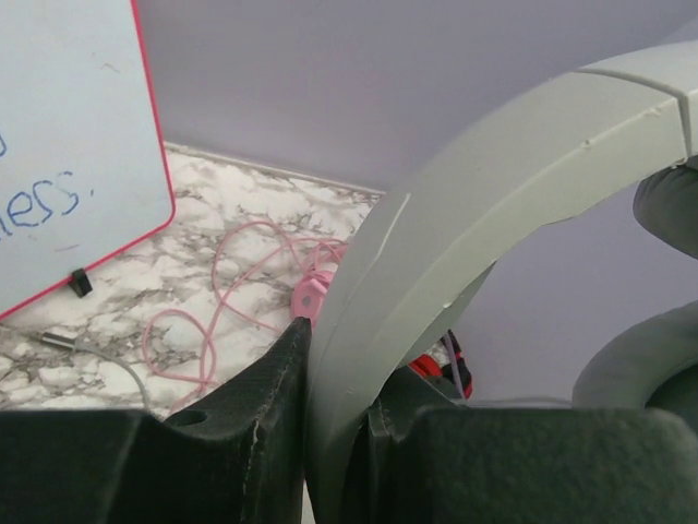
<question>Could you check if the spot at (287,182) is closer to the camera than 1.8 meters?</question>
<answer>Yes</answer>
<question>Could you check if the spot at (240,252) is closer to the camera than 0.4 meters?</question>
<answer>No</answer>
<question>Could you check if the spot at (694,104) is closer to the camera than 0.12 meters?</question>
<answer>Yes</answer>
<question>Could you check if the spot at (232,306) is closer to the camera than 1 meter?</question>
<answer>Yes</answer>
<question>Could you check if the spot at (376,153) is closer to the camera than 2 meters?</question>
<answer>Yes</answer>
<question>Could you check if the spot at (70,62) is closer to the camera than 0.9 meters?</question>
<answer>Yes</answer>
